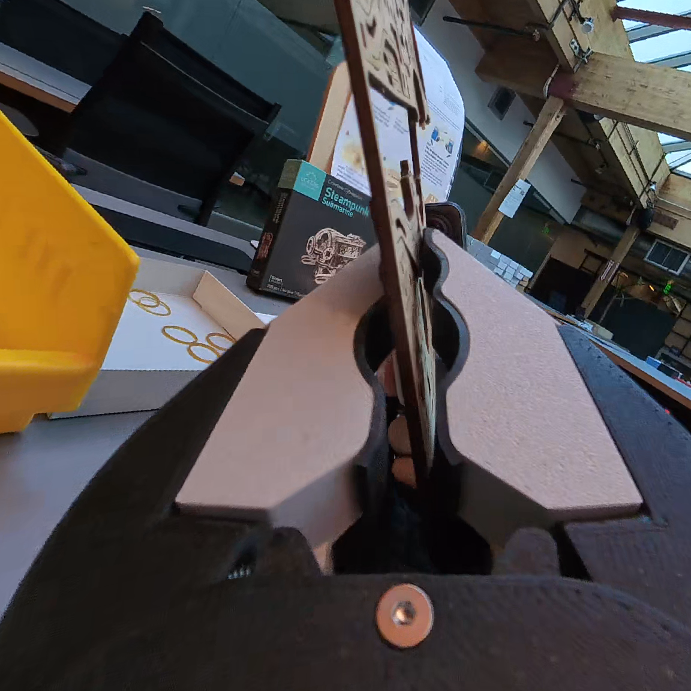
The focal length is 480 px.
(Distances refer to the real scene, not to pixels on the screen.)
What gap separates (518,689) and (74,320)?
260 mm

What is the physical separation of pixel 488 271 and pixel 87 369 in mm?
205

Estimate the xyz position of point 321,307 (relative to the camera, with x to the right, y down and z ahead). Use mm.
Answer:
(-4, -9, 103)

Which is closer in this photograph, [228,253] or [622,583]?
[622,583]

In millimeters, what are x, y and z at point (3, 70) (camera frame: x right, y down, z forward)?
(-947, -789, 1429)

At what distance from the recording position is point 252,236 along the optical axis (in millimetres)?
4164

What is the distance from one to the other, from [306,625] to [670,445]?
0.055 metres

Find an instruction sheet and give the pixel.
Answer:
(438,127)

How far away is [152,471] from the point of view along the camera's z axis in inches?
3.05

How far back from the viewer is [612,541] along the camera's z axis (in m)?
0.060

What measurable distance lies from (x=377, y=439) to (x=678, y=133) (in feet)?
18.024

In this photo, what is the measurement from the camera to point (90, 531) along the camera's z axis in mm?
72

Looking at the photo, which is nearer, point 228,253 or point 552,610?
point 552,610

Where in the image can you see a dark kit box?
(317, 233)

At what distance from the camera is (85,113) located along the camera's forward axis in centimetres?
120.9

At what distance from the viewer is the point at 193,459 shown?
7.8cm

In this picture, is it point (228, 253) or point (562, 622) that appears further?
point (228, 253)

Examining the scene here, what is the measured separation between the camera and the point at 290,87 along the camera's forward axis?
4403 millimetres

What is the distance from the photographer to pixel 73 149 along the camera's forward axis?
1.276 meters
